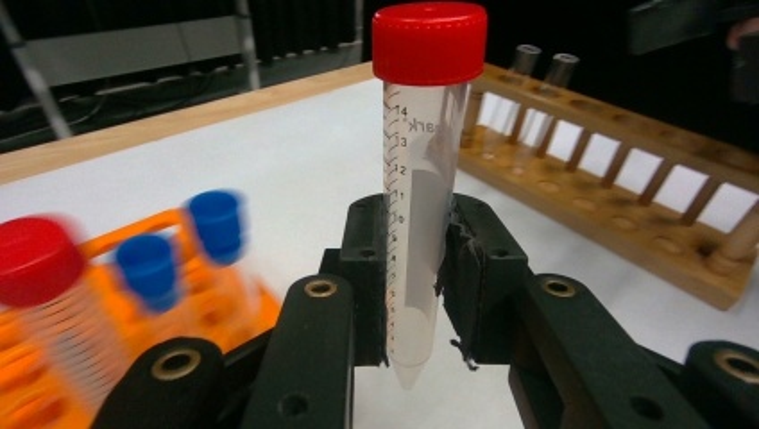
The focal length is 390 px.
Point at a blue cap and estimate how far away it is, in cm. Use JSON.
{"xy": [144, 252], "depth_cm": 10.4}
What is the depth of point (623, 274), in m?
0.266
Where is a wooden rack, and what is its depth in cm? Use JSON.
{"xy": [699, 256], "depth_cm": 26.3}
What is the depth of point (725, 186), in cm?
35.7
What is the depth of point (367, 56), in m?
1.492
